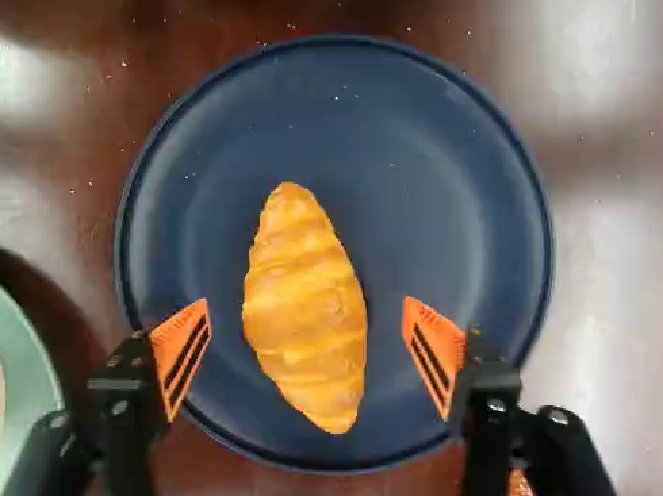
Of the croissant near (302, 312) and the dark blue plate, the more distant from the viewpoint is the dark blue plate.
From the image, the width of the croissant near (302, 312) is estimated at 0.066 metres.
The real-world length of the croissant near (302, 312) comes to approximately 0.124 metres.
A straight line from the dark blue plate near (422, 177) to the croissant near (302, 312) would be 0.114 metres long.
